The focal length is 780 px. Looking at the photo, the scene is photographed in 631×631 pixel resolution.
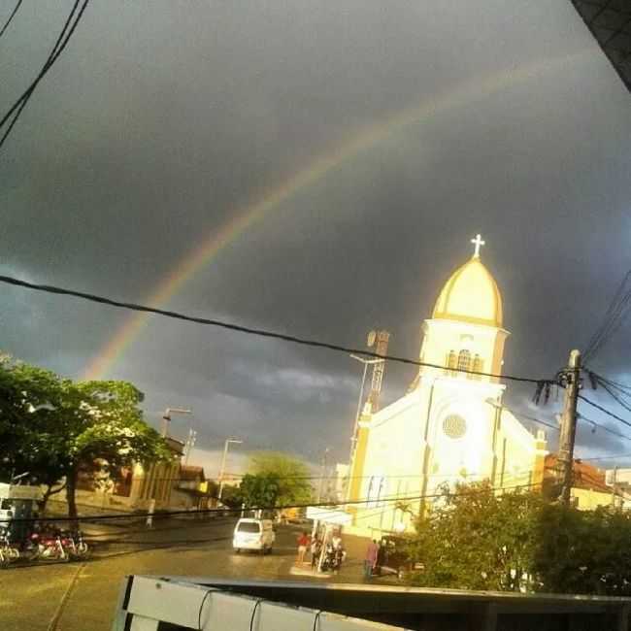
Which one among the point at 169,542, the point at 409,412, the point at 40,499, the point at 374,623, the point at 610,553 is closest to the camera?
the point at 374,623

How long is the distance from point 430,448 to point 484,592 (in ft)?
150

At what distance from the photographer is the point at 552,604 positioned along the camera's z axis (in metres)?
5.89

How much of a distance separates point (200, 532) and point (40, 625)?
118 feet

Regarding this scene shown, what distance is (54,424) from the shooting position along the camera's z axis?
98.7 ft

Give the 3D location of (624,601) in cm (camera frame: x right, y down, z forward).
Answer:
(281, 259, 707)

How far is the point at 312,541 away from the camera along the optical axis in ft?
109

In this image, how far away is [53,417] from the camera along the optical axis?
1187 inches

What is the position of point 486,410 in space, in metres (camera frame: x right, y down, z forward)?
(11.13, 6.15, 50.62)

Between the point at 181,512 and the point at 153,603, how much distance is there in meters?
5.11

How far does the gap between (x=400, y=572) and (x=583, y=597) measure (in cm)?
2382

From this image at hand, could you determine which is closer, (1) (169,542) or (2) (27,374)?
(2) (27,374)

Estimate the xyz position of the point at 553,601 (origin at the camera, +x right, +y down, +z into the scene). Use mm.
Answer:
(1799, 2158, 5883)

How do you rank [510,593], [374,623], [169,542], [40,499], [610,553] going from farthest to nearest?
[169,542], [40,499], [610,553], [510,593], [374,623]

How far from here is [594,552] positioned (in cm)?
1522

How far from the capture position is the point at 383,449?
50312mm

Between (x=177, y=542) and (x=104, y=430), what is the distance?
10.6m

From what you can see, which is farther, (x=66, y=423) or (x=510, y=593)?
(x=66, y=423)

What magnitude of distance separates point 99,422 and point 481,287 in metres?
30.5

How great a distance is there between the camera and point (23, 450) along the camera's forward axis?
93.8 ft

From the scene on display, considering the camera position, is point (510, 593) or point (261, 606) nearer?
point (261, 606)

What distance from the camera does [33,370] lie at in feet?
97.2

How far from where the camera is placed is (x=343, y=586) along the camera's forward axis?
4.32 meters
